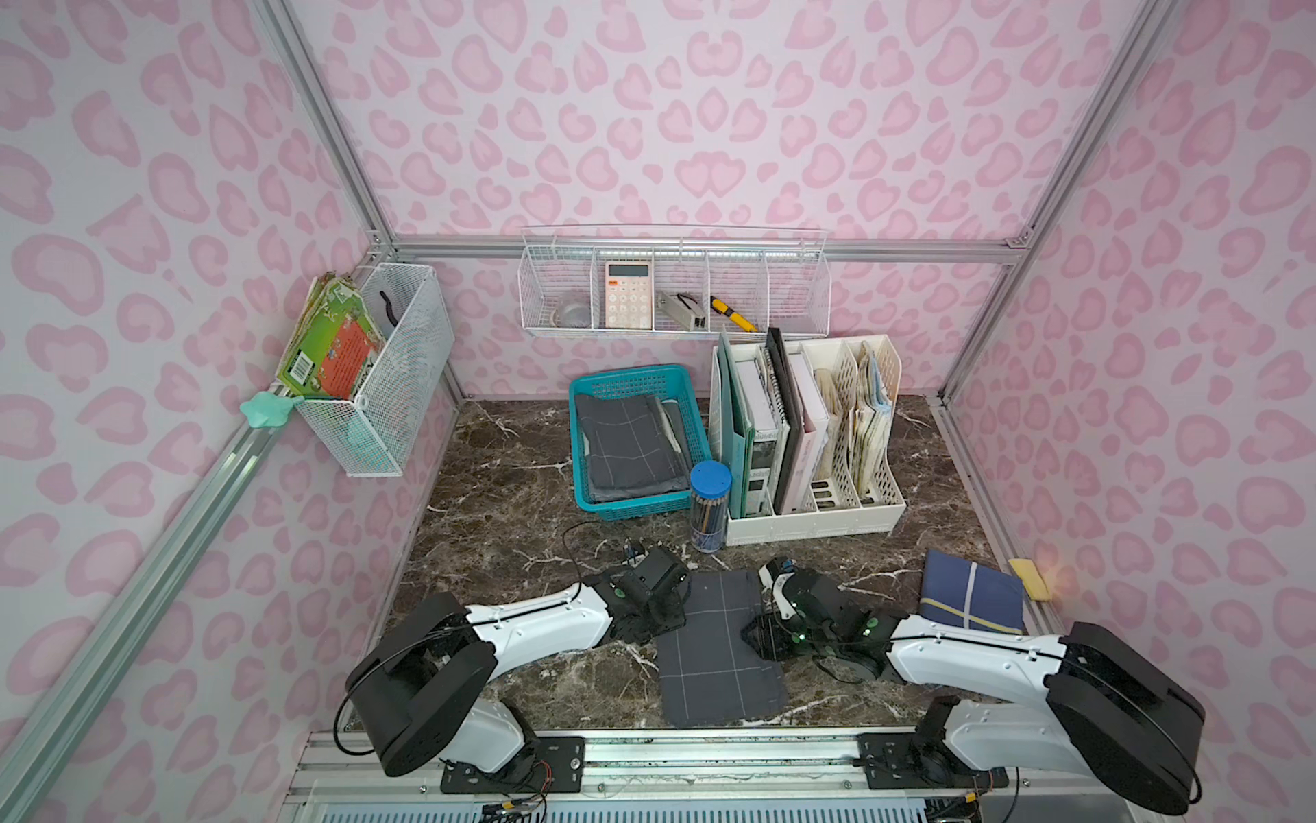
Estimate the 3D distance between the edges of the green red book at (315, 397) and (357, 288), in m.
0.170
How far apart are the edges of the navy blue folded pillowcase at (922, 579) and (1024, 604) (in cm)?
17.0
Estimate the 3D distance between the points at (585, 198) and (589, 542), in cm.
63.6
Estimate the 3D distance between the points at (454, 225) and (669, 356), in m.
0.505
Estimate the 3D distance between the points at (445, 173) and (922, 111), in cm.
79.6
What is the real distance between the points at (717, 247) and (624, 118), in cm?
26.1
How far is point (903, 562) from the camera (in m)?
0.955
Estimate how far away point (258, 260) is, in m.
0.701
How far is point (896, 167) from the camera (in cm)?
88.3
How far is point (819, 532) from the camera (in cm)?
97.5
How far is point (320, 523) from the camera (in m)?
0.823
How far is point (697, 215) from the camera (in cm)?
94.5
